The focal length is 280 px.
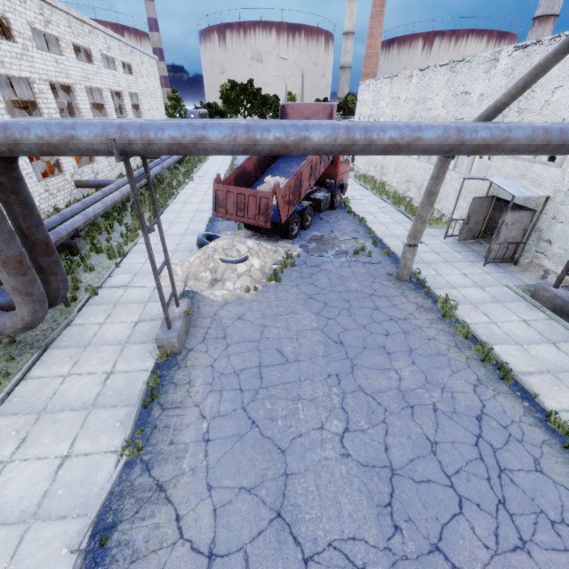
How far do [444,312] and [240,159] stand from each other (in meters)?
34.1

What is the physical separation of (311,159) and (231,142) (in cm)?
884

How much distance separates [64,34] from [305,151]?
25.2 metres

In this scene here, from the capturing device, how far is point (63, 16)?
19281 mm

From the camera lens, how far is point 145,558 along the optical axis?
13.6ft

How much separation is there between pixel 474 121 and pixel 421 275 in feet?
19.0

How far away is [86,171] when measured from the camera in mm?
21172

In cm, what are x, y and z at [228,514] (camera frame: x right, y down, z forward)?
(-90, 373, 461)

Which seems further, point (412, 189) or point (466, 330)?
point (412, 189)

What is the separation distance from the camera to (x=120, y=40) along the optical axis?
27.3 metres

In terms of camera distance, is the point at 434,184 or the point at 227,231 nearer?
the point at 434,184

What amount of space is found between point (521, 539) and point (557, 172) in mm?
11882

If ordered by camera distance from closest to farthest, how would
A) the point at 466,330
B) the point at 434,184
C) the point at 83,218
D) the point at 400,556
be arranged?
the point at 400,556 → the point at 466,330 → the point at 434,184 → the point at 83,218

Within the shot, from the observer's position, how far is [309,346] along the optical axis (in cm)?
791

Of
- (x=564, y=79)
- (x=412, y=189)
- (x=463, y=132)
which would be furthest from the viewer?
(x=412, y=189)

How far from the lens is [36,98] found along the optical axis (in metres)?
16.7

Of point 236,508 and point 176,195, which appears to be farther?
point 176,195

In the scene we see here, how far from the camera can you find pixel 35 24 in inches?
656

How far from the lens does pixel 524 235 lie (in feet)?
38.7

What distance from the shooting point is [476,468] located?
525 centimetres

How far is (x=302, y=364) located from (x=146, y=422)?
3735 mm

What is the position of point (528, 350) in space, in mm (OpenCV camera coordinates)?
(6735, 1828, 7852)

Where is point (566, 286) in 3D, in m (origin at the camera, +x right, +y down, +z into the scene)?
(10.65, 0.08, 10.73)
